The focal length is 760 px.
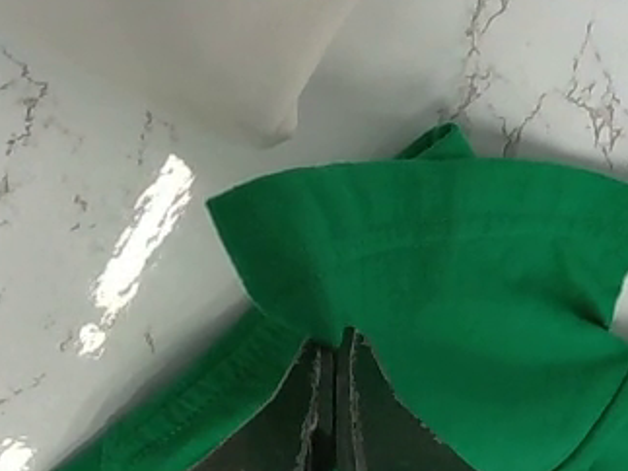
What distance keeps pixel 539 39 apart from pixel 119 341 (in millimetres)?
136

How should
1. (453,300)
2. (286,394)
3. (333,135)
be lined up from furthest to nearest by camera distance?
(453,300), (333,135), (286,394)

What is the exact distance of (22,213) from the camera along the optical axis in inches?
6.92

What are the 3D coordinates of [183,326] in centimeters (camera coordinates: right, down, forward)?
(-3.5, 2.5, 20.8)

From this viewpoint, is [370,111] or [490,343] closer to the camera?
[370,111]

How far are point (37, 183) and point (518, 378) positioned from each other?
16.7 centimetres

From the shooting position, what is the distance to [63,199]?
0.18 meters

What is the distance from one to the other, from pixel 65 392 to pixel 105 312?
0.03 metres

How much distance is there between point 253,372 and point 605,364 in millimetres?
137

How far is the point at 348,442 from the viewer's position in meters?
0.09

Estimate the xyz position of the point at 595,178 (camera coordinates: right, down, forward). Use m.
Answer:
(0.084, -0.017, 0.225)

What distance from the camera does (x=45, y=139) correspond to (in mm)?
169

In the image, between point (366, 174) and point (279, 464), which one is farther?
point (366, 174)

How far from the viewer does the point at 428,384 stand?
0.24 m

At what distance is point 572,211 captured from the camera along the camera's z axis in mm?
228

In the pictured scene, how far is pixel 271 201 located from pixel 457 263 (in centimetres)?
6.7

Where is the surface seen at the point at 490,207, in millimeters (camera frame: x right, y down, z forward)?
(50, -8, 215)

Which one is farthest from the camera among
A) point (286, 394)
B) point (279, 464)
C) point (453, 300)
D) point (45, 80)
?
point (453, 300)

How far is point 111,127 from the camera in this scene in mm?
173

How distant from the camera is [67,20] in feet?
0.51

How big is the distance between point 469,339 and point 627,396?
91 millimetres

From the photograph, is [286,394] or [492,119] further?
[492,119]

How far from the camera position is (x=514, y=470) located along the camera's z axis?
10.89 inches
